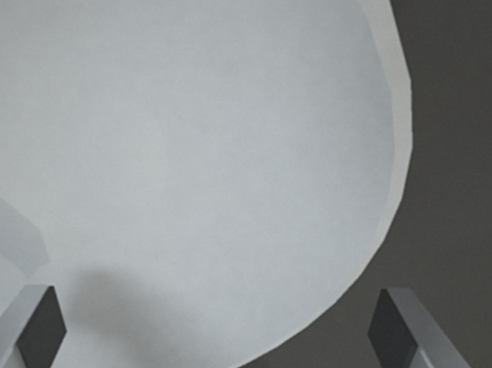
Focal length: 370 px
### How far up or down in the gripper frame must the TCP shift to be aligned with the bowl at (x=155, y=139)?
Up: 5.4 centimetres.

### To point the jaws dead-on at the spot at pixel (x=434, y=53), how much should they move horizontally and vertically in the gripper's frame?
Right: 6.0 centimetres / up: 7.4 centimetres.

### By how much, and which way, is the spot at pixel (x=185, y=307) off to the side of the gripper?
Left: 1.2 centimetres.

### Align with the bowl at (x=155, y=139): left or right?
Left.

### Along the gripper's pointing direction, would the spot at pixel (x=400, y=270) lie beyond a 3 centimetres advance? (yes/no)
Yes.

